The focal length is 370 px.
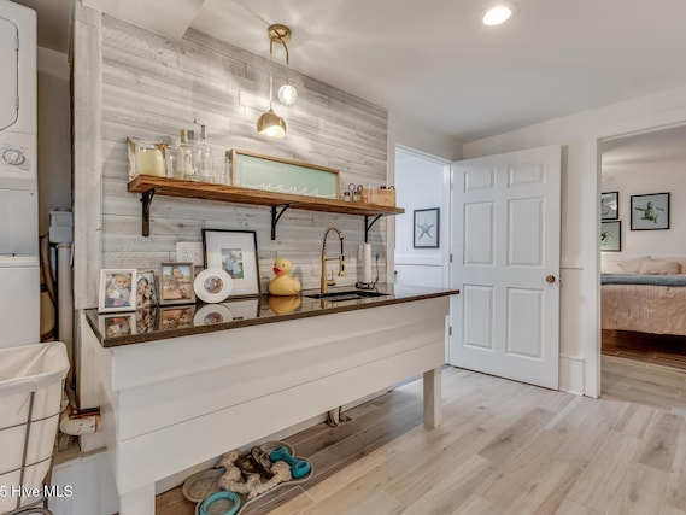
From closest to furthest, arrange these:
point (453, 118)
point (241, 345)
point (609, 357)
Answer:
point (241, 345), point (453, 118), point (609, 357)

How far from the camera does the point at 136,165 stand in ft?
5.21

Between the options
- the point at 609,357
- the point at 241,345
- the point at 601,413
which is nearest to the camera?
the point at 241,345

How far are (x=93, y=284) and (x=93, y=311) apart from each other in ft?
0.44

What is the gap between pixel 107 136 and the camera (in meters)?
1.61

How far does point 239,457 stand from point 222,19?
7.19ft

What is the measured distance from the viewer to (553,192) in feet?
9.60

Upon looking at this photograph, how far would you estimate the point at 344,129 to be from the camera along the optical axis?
8.36ft

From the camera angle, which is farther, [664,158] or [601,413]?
[664,158]

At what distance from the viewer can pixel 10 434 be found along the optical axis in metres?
0.99

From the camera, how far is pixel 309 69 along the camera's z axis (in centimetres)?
224

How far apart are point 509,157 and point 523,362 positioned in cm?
176

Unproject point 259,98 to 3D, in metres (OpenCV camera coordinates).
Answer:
(-0.47, -0.91, 2.11)

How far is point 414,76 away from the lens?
2.34m

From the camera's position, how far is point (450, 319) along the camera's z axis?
3.65 metres

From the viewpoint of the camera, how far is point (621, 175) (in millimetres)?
5695

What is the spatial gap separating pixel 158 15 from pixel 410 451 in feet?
8.07

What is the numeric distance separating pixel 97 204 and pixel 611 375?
13.4 feet

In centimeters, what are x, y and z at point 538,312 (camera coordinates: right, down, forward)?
(162, 46, 305)

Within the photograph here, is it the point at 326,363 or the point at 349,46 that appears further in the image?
the point at 349,46

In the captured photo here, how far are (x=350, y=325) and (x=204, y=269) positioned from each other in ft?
2.57

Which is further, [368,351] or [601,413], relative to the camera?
[601,413]

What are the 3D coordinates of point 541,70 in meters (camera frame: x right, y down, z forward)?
(1.22, -1.14, 2.25)
